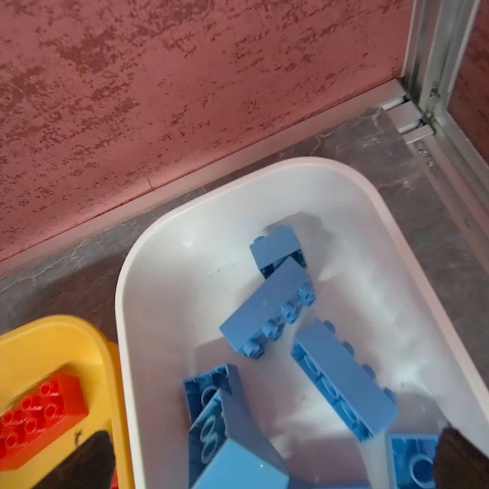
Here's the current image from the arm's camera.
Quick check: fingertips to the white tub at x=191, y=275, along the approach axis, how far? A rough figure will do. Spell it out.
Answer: fifteen centimetres
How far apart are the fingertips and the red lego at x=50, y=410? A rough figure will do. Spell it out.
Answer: twenty-one centimetres
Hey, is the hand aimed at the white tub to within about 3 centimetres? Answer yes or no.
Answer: no
